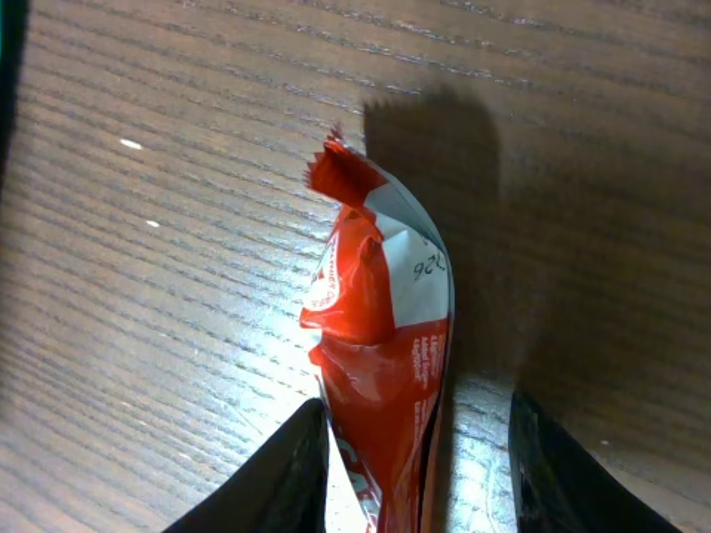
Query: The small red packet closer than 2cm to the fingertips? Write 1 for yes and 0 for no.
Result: 0
